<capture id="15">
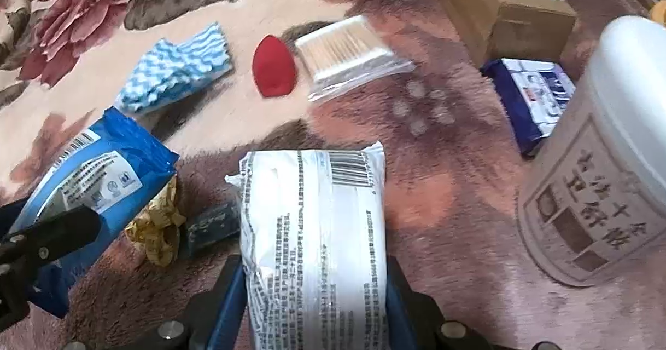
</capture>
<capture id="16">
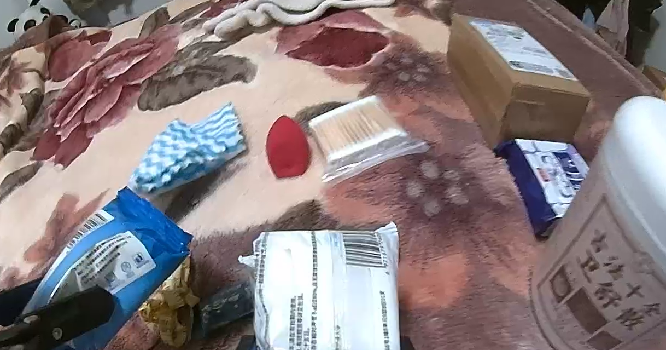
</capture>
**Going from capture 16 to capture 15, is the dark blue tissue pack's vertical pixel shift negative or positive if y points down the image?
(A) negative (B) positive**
A

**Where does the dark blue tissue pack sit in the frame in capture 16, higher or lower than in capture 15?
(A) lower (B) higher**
A

